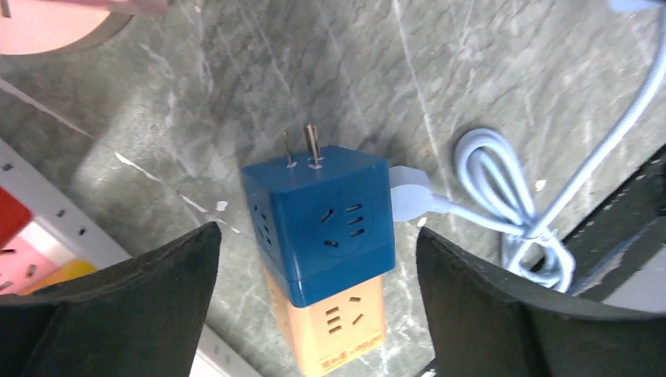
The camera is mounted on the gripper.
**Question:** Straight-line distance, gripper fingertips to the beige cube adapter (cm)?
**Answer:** 6.9cm.

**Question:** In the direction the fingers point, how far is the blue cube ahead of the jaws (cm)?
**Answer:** 0.7cm.

